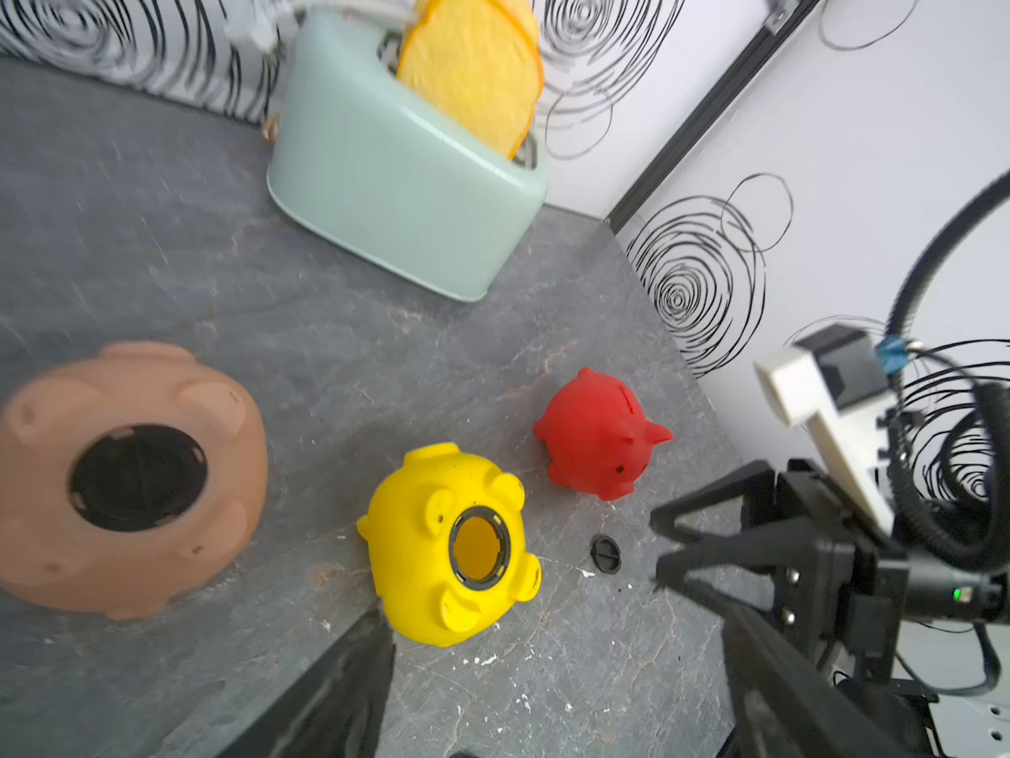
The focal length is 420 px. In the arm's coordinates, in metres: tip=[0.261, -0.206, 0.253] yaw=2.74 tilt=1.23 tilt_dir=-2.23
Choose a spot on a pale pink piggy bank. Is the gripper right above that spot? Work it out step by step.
Pale pink piggy bank: at (117, 479)
Going straight down, the gripper lands at: (309, 702)
Error right in the image: about -0.117 m
Error up in the image: about 0.064 m
Image right, in the arm's axes = (cos(yaw), sin(yaw)) = (cos(2.74), sin(2.74)) = (-0.920, 0.391)
Image up, in the arm's axes = (-sin(yaw), cos(yaw)) = (-0.391, -0.920)
Move = error right * image right + error up * image up = -0.117 * (-0.920, 0.391) + 0.064 * (-0.391, -0.920) = (0.083, -0.105) m
Target = tip + move = (0.261, -0.206) + (0.083, -0.105) = (0.344, -0.311) m
Length of the move = sqrt(0.083^2 + (-0.105)^2) = 0.134 m
Lined up (within 0.02 m)? 0.134 >= 0.02, so no
